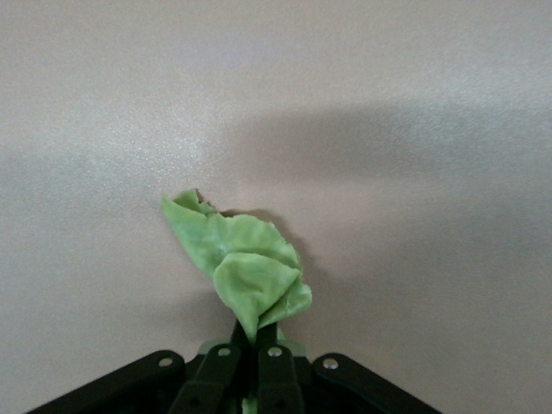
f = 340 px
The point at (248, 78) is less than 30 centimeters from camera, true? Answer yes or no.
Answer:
Yes.
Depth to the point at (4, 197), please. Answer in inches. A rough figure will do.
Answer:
Roughly 6 inches.
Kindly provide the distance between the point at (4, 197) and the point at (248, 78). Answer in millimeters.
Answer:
Roughly 129 millimeters.
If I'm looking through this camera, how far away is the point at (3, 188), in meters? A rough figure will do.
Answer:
Roughly 0.16 meters.
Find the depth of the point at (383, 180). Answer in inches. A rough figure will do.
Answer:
Roughly 6 inches.
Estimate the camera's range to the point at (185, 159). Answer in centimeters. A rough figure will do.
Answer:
Roughly 15 centimeters.
